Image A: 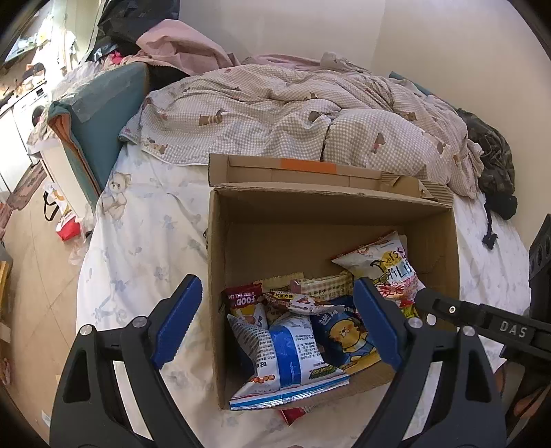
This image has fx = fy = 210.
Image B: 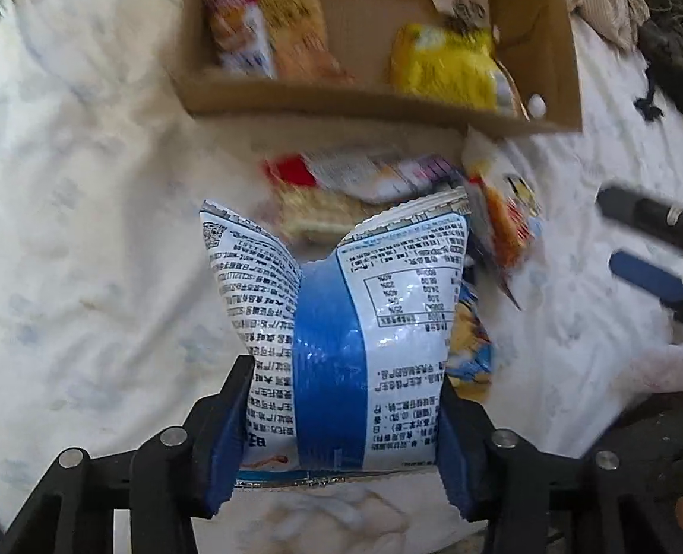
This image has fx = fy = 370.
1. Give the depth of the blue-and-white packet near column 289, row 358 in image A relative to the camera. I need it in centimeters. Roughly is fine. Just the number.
14
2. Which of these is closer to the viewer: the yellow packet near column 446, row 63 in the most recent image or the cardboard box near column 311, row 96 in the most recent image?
cardboard box
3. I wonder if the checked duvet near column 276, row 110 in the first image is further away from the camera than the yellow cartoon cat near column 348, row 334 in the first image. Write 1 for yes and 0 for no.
1
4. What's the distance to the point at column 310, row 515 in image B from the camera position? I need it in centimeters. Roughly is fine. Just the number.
18
